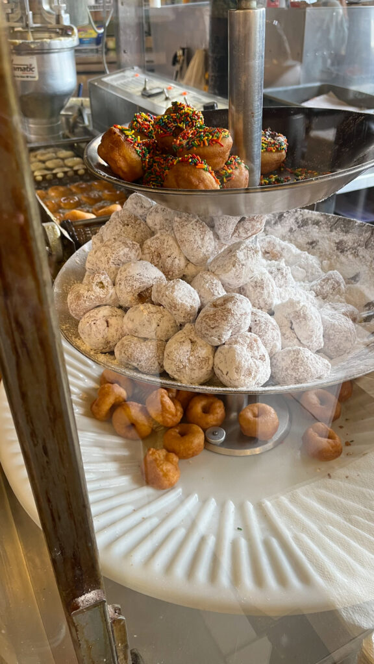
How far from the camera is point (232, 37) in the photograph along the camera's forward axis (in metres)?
0.52

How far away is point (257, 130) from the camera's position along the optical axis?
572 mm

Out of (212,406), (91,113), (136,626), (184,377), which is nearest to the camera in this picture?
(136,626)

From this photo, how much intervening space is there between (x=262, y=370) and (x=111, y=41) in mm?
583

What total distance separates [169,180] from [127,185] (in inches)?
2.5

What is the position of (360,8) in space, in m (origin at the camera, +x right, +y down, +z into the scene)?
(0.36, -0.68, 1.12)

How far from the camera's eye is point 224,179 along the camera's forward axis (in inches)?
22.1

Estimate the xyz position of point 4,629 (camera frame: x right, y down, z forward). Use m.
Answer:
(-0.20, 0.33, 0.60)

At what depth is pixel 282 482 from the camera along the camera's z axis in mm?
568

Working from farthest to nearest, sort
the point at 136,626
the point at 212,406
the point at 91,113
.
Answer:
the point at 91,113
the point at 212,406
the point at 136,626

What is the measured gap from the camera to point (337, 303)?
2.38 feet

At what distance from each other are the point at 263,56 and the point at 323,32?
1.04 metres

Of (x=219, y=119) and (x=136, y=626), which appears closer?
(x=136, y=626)

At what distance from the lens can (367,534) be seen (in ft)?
1.63

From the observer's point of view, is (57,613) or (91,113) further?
(91,113)

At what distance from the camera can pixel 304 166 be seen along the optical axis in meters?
0.63

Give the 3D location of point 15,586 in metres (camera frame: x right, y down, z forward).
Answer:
(-0.19, 0.28, 0.59)

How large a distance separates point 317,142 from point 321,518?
17.1 inches

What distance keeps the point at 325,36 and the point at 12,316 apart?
148cm

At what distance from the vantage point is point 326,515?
0.51 metres

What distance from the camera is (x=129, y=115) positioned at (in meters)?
1.00

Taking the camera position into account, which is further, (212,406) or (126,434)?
(212,406)

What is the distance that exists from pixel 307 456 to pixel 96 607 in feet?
0.97
